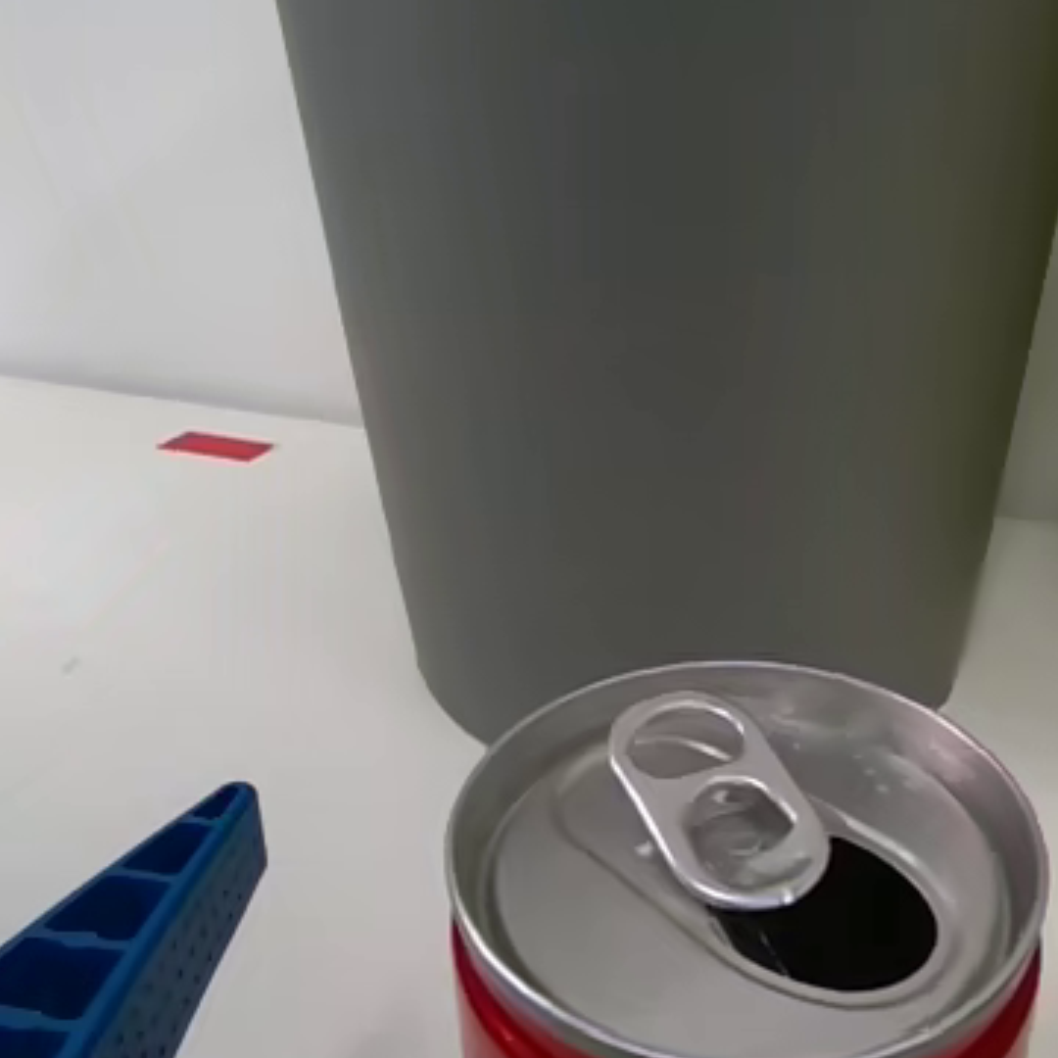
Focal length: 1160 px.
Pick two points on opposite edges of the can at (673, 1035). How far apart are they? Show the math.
Actual size ≈ 4.5 cm
Edge pixels: (465, 1035), (1027, 1035)
Apparent size = 1027 − 465 = 562 px
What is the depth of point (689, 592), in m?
0.244
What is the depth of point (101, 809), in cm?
26.2
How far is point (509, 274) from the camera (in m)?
0.215
